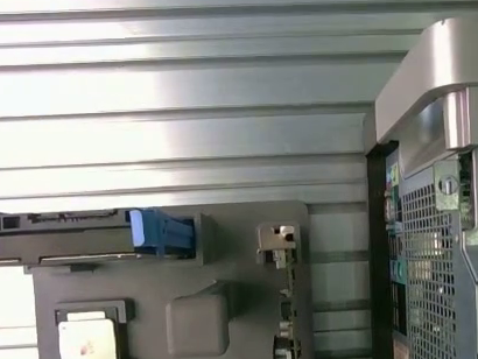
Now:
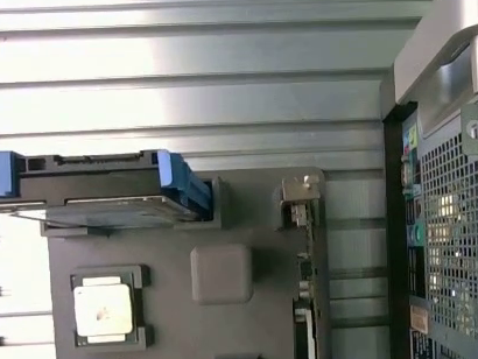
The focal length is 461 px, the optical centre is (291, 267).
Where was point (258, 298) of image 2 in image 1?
[240, 334]
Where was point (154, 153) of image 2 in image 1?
[127, 210]
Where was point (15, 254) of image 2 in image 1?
[1, 287]
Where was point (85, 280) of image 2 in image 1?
[70, 315]
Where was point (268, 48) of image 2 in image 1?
[252, 82]
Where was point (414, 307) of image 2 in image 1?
[397, 341]
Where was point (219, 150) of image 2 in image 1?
[204, 184]
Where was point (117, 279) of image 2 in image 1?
[101, 314]
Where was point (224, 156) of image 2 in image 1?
[208, 190]
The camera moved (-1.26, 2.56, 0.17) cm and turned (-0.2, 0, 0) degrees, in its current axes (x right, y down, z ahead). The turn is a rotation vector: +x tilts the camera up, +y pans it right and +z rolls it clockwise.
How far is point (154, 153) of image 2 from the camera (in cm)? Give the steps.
Same point in image 1: (127, 210)
Lens distortion: small
With the camera's turn undone = (127, 210) rotated by (0.2, 0, 0) degrees = (127, 208)
Shift in y = 208 − 153 = 55 px
Pixels from centre = 208 − 267 = -59 px
Depth = (focal length × move down − pixels from centre × move ahead) / shift = (461 × 2.56 − (-59) × 0.17) / 55 = (1180.16 − (-10.03)) / 55 = 1190.19 / 55 = 21.6 cm
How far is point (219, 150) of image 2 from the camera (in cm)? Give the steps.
Same point in image 1: (204, 184)
Lens distortion: small
With the camera's turn undone = (204, 184) rotated by (0.2, 0, 0) degrees = (204, 182)
Shift in y = 182 − 150 = 32 px
Pixels from centre = 182 − 267 = -85 px
Depth = (focal length × move down − pixels from centre × move ahead) / shift = (461 × 2.56 − (-85) × 0.17) / 32 = (1180.16 − (-14.45)) / 32 = 1194.61 / 32 = 37.3 cm
